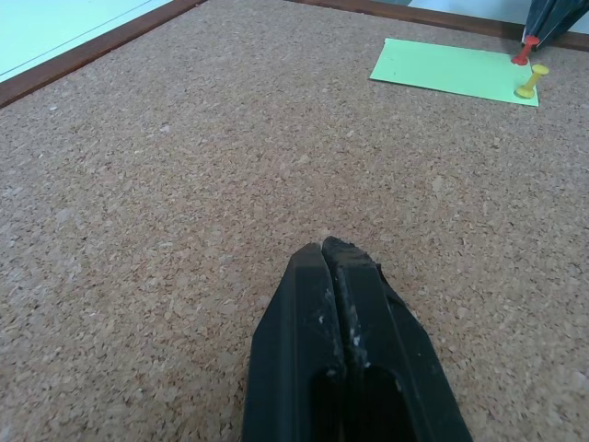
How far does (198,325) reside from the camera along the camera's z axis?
9.5cm

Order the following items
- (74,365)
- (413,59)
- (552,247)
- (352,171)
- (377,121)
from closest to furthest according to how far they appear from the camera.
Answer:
(74,365)
(552,247)
(352,171)
(377,121)
(413,59)

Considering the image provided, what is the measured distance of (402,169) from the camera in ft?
0.440

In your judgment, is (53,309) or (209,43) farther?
(209,43)

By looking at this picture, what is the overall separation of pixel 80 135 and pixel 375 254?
0.131m

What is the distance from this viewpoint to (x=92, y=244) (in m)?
0.113

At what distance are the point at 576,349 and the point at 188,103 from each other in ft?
0.547

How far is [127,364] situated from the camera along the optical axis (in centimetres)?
8.9

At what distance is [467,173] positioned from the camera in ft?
0.435

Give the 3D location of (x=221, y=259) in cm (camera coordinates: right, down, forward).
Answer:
(-2.2, 1.0, 10.9)

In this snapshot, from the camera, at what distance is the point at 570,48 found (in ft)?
0.650

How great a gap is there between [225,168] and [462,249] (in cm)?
8.7

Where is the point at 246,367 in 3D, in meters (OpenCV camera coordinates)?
(-0.012, 0.035, 0.088)

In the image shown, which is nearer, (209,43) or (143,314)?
(143,314)

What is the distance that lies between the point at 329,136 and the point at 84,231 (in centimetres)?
9.7

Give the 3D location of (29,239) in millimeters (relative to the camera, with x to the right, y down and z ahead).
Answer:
(-85, 5, 114)

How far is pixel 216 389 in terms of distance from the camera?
85mm

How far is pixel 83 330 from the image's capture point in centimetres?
9.4

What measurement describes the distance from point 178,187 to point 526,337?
116mm

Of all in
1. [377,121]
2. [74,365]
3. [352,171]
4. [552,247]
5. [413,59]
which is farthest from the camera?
[413,59]

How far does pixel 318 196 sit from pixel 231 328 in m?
0.054

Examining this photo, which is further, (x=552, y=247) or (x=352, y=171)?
(x=352, y=171)

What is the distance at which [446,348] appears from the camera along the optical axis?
3.55 inches
